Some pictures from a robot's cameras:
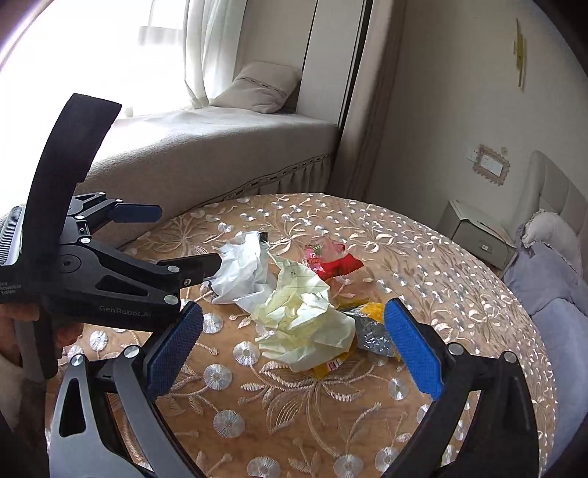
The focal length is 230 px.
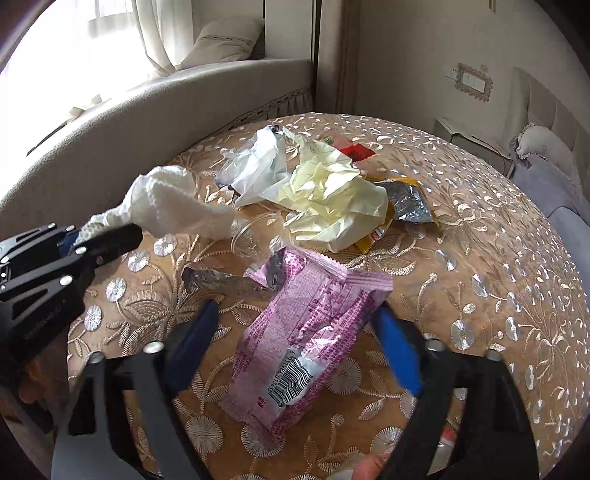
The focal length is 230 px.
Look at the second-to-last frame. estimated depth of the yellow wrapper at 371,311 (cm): 19
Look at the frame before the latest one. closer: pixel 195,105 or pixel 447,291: pixel 447,291
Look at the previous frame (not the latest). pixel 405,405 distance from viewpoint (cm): 15
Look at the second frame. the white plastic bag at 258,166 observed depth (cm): 19
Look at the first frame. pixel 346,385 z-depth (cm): 17
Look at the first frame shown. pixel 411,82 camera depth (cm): 97
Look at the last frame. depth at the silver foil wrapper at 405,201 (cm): 18
